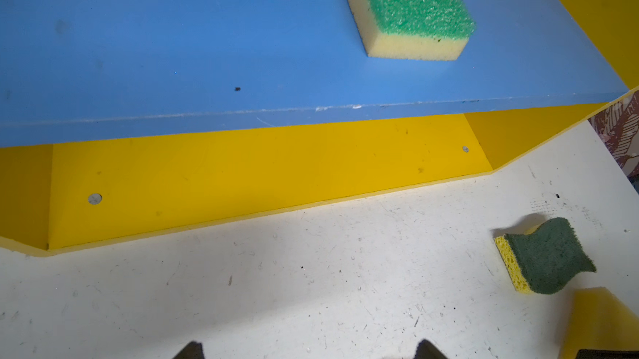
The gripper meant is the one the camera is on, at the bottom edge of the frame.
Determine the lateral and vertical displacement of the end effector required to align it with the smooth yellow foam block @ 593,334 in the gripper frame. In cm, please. right by 31.4 and down by 14.4
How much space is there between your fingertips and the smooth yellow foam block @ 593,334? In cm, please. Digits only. 36.4
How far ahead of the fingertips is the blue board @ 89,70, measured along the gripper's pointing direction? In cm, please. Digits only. 5.9
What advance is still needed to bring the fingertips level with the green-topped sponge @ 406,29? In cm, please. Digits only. 10.7
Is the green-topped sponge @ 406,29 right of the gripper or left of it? right
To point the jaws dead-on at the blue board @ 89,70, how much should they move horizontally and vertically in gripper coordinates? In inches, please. left by 3.6 and up by 3.6
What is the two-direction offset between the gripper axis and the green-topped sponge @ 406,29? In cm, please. right by 5.9 and up by 11.2
